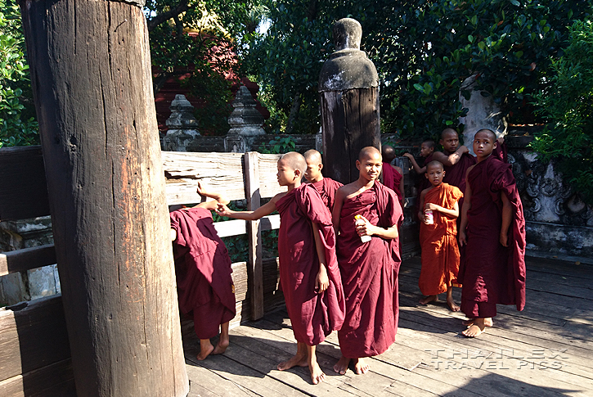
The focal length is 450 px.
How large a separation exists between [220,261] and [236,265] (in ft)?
1.64

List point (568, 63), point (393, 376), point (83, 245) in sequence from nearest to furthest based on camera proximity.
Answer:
point (83, 245) → point (393, 376) → point (568, 63)

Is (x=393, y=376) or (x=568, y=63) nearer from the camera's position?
(x=393, y=376)

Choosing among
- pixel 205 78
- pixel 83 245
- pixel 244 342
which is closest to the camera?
pixel 83 245

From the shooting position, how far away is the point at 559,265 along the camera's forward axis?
5.68 m

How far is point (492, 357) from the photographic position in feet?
11.2

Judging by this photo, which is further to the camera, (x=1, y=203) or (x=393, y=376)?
(x=393, y=376)

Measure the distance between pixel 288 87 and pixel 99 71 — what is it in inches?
243

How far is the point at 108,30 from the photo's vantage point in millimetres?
2291

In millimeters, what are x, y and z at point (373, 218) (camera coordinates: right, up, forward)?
(585, -156, 3391)

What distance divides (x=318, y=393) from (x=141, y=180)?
1818 mm

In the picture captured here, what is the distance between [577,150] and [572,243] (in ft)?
4.51

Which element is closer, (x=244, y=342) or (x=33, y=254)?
(x=33, y=254)

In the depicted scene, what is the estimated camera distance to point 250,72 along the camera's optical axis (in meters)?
10.0

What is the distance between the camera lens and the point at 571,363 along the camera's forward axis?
3.28 metres

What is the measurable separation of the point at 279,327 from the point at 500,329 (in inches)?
77.9

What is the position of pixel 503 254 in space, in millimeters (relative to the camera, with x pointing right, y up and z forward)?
(1840, -495, 3959)

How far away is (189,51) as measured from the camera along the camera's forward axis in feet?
32.7

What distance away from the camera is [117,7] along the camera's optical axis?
232 cm

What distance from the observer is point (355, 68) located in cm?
376

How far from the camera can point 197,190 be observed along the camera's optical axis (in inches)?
144

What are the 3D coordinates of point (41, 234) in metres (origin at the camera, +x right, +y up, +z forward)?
(-3.45, -0.49, 6.01)

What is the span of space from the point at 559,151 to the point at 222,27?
806 cm
